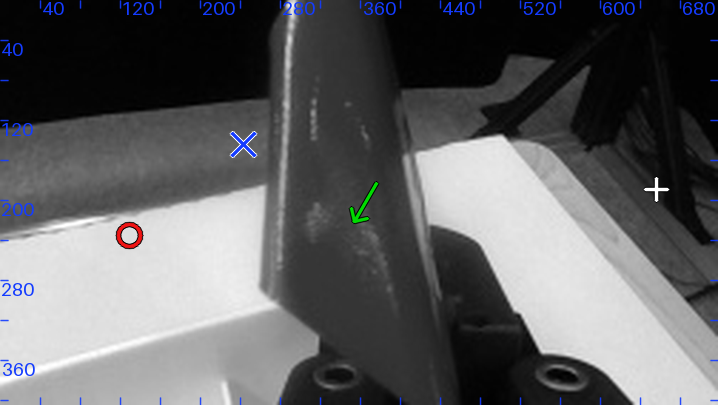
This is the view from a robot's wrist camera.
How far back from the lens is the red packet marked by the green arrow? The distance between the lens and the red packet marked by the green arrow is 6.7cm.
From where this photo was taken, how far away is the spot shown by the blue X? The z-distance from the camera to the spot shown by the blue X is 142.8cm.
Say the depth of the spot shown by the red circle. In camera coordinates, the spot shown by the red circle has a depth of 38.3cm.
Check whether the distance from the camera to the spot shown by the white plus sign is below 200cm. yep
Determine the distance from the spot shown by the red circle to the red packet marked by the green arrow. The distance separating the spot shown by the red circle and the red packet marked by the green arrow is roughly 34.7cm.
